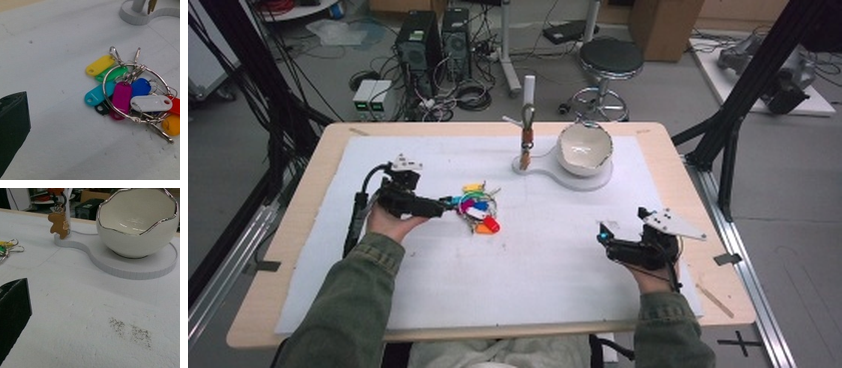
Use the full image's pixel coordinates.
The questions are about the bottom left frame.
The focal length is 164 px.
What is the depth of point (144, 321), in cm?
20.1
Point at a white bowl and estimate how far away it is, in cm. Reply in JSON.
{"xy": [136, 219], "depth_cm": 31.8}
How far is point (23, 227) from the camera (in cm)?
43.9
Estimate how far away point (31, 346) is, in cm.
17.7
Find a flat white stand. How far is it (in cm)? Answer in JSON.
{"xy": [141, 265], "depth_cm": 27.2}
